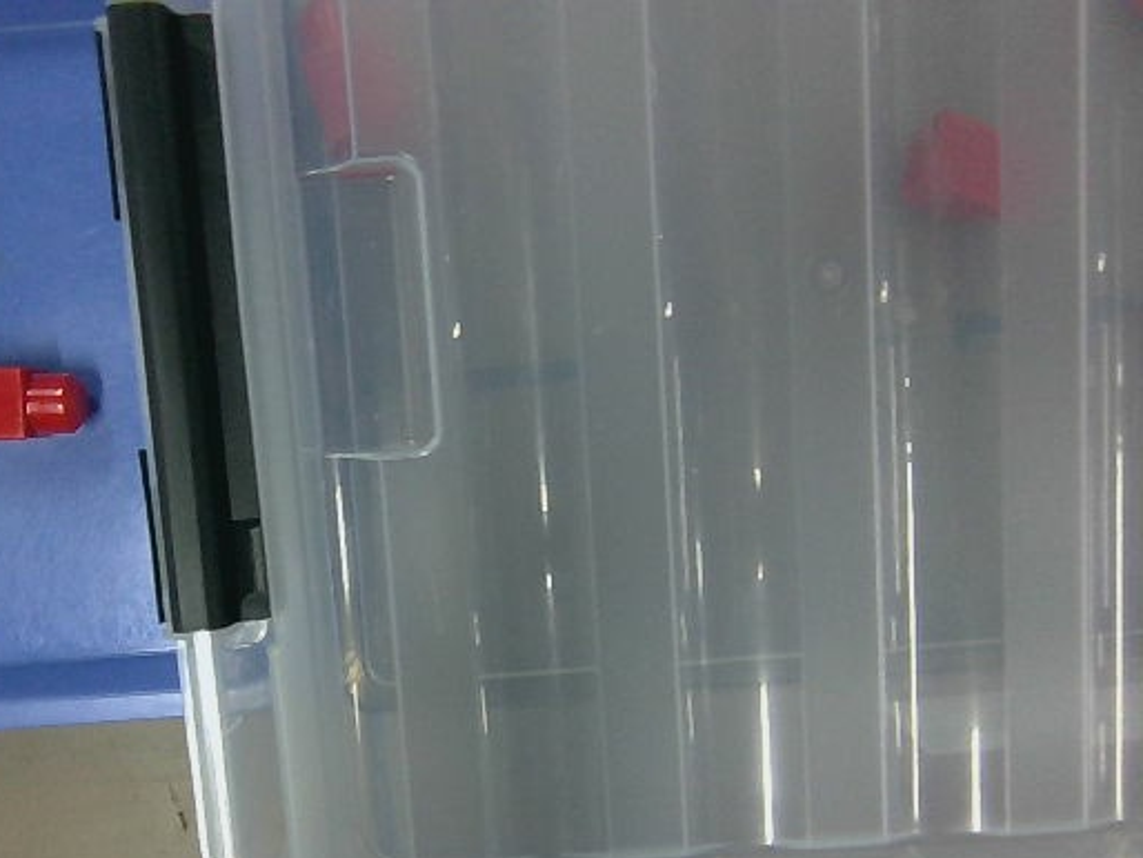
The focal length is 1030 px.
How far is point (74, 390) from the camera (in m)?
0.461
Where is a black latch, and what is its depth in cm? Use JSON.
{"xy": [156, 54], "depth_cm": 29.1}
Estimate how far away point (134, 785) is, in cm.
49.8
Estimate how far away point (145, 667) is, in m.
0.485
